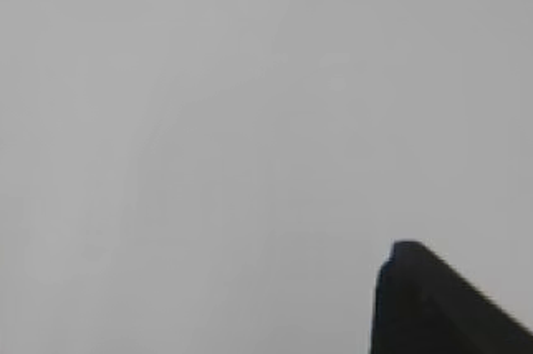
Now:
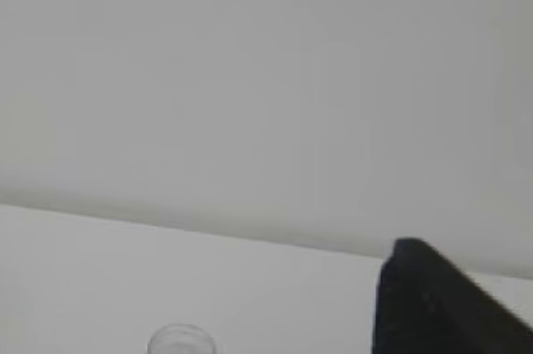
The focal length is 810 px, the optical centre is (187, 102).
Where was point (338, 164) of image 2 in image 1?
out of view
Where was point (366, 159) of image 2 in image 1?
out of view
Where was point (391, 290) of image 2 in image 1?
on the gripper
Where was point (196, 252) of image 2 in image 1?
out of view
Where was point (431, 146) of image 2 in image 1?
out of view
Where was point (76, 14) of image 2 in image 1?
out of view
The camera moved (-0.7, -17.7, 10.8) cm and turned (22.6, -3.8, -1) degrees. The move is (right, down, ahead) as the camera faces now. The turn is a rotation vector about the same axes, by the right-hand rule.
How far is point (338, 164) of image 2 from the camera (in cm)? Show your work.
In image 1: out of view, so can't triangulate
Depth by eye: about 61.5 cm
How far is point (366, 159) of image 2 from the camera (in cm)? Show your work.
In image 1: out of view, so can't triangulate
Depth by eye: about 60.7 cm
